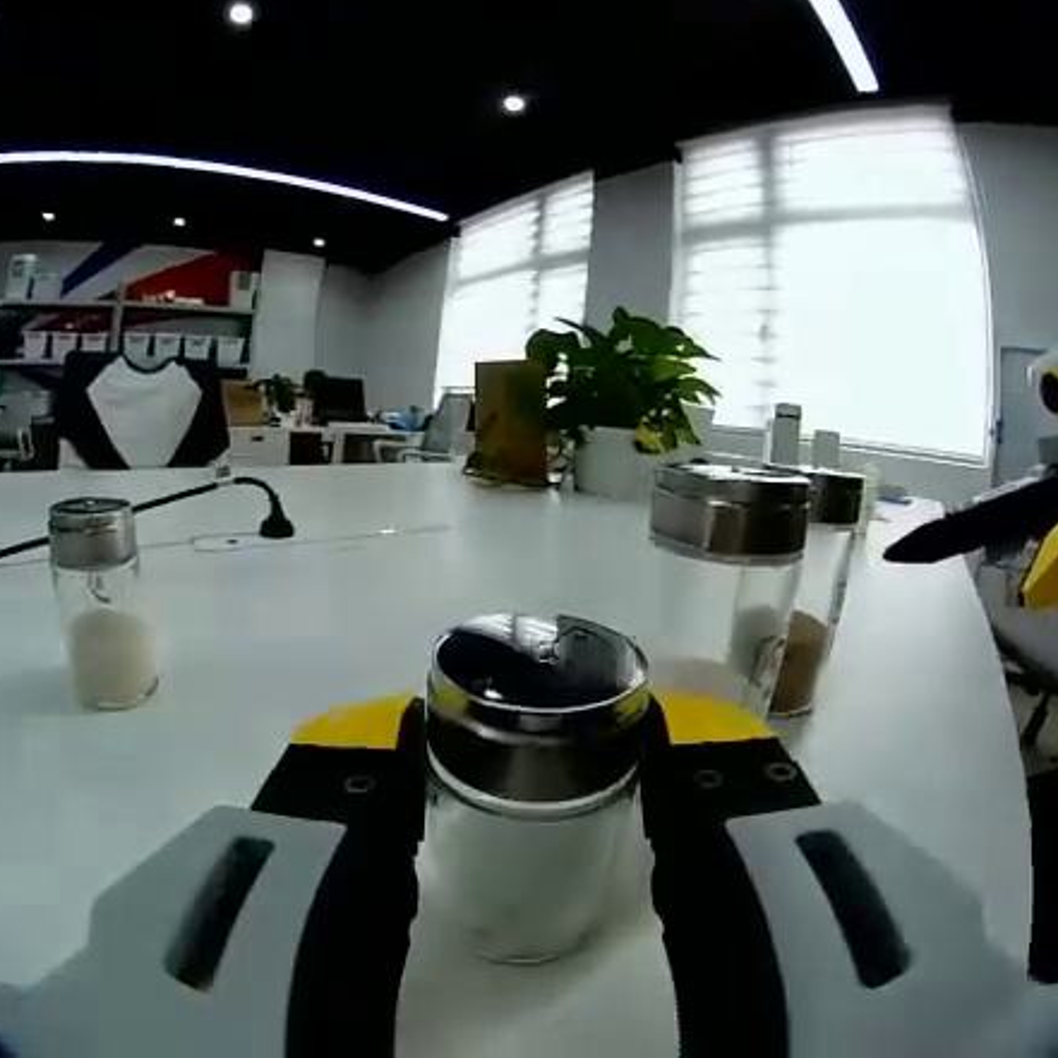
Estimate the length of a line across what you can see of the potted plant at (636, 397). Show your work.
Actual size ≈ 30.4 cm
Edges: (548, 422), (701, 379)
Size in pixels = √((701 − 548)² + (422 − 379)²) = 159 px
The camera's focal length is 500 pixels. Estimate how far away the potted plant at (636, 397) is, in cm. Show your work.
Depth = focal length × actual size ÷ size in pixels = 500 × 30.4 ÷ 159 = 95.6 cm
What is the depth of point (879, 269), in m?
1.802
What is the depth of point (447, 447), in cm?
278.8
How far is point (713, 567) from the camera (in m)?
0.138
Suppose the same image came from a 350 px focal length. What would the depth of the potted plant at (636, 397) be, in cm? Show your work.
Depth = focal length × actual size ÷ size in pixels = 350 × 30.4 ÷ 159 = 66.9 cm
